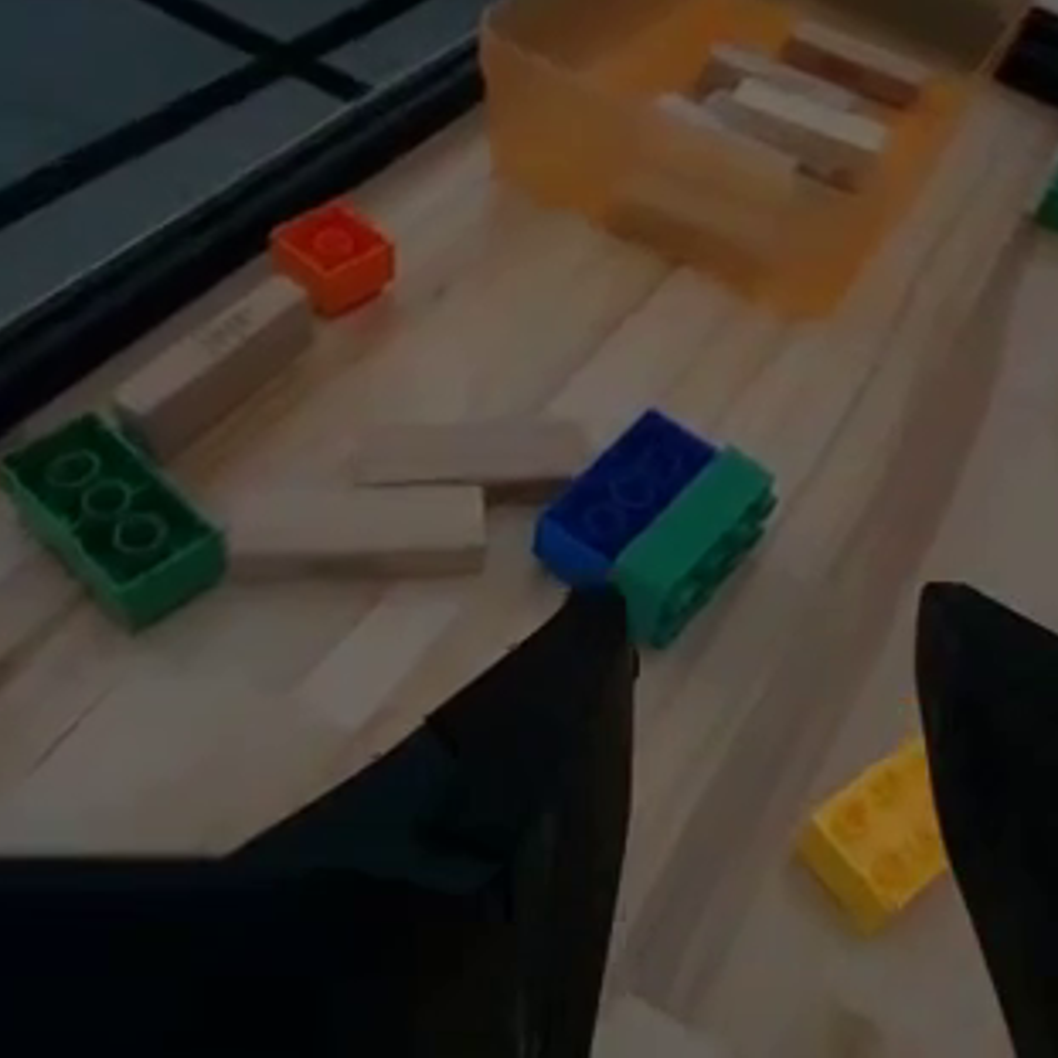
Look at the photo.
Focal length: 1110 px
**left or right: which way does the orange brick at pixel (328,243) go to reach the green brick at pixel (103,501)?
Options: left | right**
left

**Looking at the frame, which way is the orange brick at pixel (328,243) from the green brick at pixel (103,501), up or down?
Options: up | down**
up

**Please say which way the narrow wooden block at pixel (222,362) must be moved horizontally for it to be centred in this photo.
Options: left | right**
right

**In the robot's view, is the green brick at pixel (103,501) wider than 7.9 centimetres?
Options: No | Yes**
No

